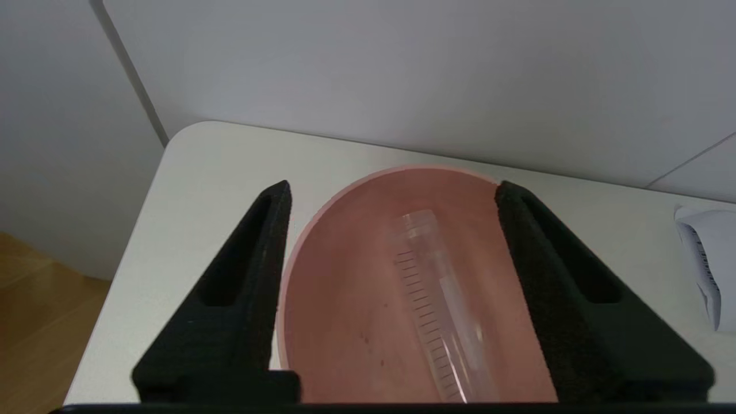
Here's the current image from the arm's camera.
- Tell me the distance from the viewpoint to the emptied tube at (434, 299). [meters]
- I'd estimate 0.230 m.
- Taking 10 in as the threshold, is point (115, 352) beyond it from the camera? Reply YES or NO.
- NO
